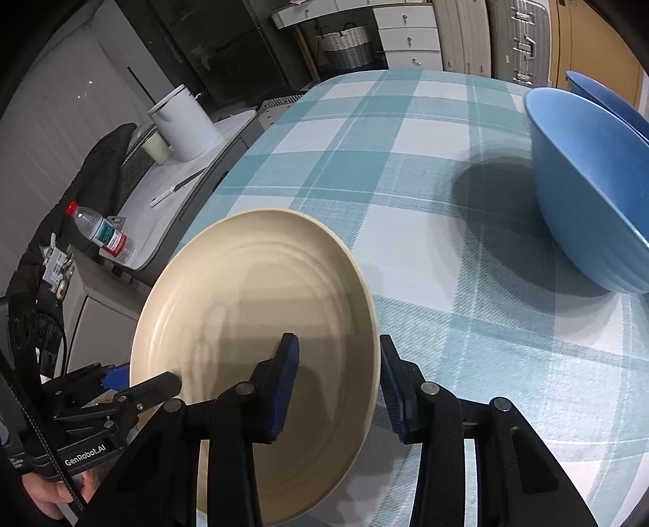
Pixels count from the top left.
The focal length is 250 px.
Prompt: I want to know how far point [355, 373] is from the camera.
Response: about 0.12 m

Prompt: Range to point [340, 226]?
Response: about 0.19 m

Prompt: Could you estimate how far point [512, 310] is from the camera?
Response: about 0.12 m

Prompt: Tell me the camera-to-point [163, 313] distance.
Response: about 0.17 m

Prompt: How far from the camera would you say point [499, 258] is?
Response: about 0.14 m

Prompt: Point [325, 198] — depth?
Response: about 0.21 m

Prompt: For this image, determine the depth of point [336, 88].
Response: about 0.33 m

